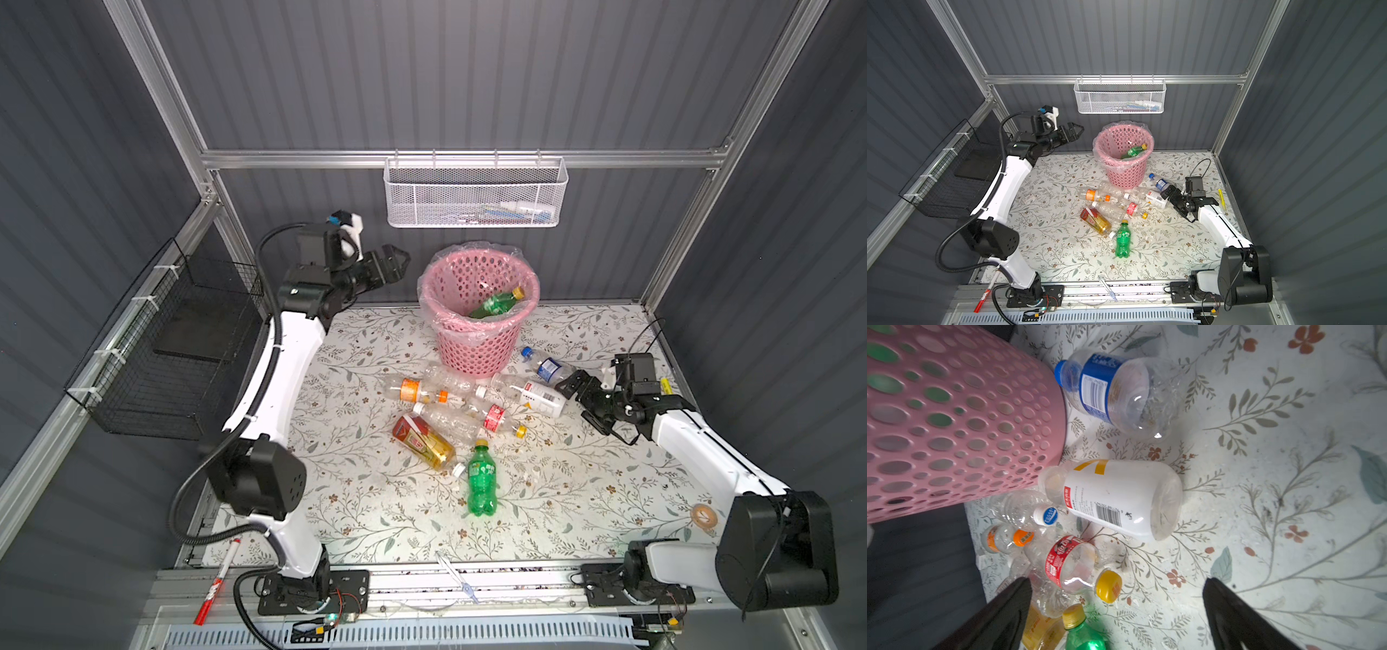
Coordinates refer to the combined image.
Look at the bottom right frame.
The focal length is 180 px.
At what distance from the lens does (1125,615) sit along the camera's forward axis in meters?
0.243

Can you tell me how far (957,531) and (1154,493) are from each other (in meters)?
0.873

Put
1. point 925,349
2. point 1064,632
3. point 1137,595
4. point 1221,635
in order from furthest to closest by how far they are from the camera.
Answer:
1. point 1064,632
2. point 1137,595
3. point 925,349
4. point 1221,635

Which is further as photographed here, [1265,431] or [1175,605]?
[1175,605]

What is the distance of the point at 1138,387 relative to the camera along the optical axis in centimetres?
13.7

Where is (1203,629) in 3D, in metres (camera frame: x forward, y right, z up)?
(0.181, 0.085, -0.136)

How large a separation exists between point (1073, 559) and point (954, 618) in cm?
70.8

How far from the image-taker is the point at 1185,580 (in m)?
0.187

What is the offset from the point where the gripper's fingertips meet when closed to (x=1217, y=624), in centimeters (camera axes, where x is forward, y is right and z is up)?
(-1.1, 4.7, -1.0)

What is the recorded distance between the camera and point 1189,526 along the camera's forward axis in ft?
0.587

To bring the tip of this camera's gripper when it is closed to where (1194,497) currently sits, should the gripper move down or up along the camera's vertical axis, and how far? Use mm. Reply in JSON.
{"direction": "up", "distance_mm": 38}

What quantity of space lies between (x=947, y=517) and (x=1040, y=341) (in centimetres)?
73.9

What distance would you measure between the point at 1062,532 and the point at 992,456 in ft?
0.489

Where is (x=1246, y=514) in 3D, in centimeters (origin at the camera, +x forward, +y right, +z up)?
(14.9, 10.6, -2.4)

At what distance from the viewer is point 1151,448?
0.197 metres

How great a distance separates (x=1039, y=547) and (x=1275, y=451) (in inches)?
11.98

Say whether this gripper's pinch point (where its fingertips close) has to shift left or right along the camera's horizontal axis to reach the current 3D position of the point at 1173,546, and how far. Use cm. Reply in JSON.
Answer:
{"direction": "right", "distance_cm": 6.0}

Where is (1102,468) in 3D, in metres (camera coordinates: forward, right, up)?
(0.161, -0.013, 0.012)

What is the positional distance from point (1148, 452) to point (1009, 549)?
318 mm

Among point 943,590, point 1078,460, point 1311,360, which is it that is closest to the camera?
point 1311,360

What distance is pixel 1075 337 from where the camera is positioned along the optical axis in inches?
9.78

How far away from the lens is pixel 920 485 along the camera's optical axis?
16.9 centimetres

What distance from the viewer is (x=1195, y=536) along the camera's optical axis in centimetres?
17.6

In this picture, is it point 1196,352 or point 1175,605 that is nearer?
point 1196,352

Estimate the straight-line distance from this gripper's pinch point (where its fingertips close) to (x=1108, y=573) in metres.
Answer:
0.128

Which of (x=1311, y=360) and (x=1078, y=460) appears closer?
(x=1311, y=360)

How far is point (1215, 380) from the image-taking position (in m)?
0.154
